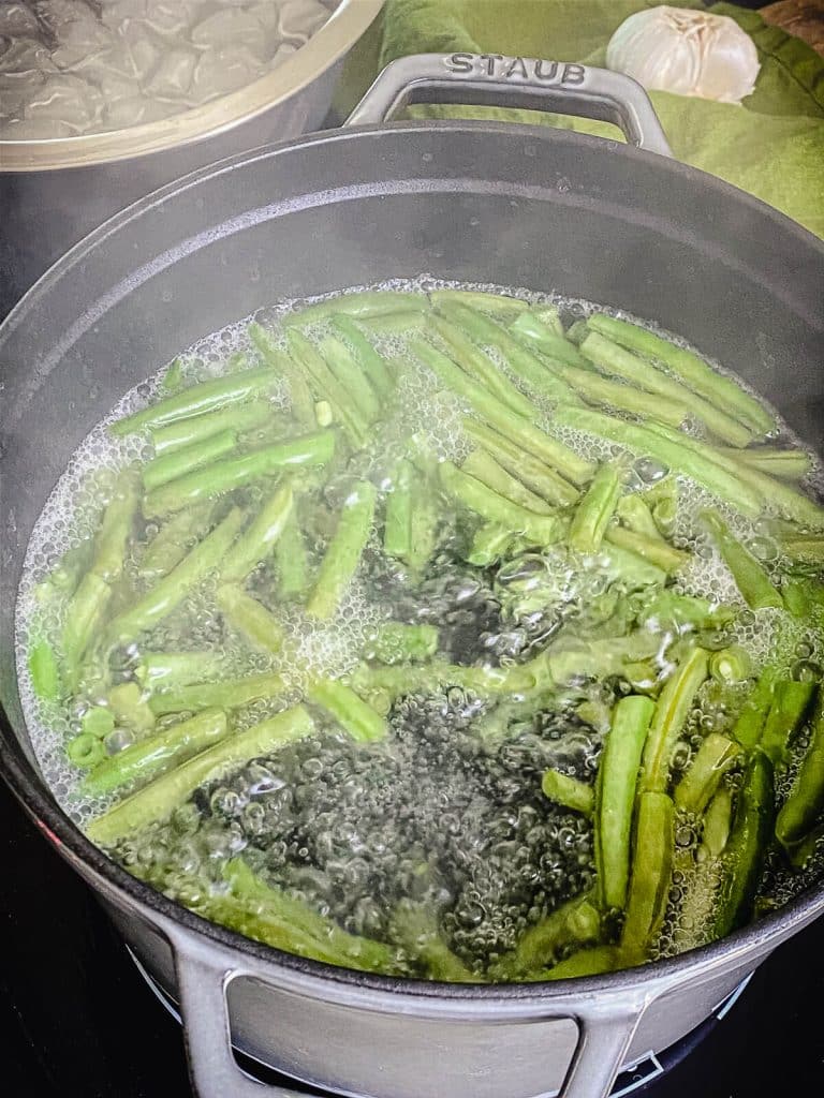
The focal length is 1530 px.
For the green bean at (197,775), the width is 8 millimetres.
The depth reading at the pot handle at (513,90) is 515 millimetres.
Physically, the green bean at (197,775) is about 74 millimetres in length.
